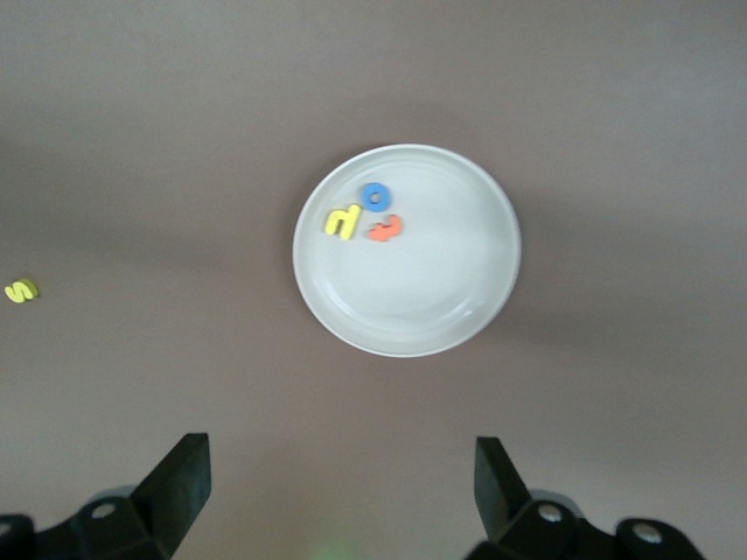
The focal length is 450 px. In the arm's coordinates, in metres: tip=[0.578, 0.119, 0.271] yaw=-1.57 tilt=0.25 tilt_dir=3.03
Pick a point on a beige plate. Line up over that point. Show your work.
Beige plate: at (407, 292)
Where the gripper would land: (368, 243)
Gap right in the image ≈ 0.037 m
Gap up in the image ≈ -0.049 m
Image right, in the arm's axes = (cos(yaw), sin(yaw)) = (cos(-1.57), sin(-1.57)) = (0.001, -1.000)
Image up, in the arm's axes = (-sin(yaw), cos(yaw)) = (1.000, 0.001)
Move = gap right * image right + gap up * image up = 0.037 * (0.001, -1.000) + (-0.049) * (1.000, 0.001) = (-0.049, -0.037) m
New position = tip + move = (0.578, 0.119) + (-0.049, -0.037) = (0.529, 0.082) m
Length of the move = sqrt((-0.049)^2 + (-0.037)^2) = 0.061 m
Lined up to begin with (within 0.02 m)? 0.061 >= 0.02, so no
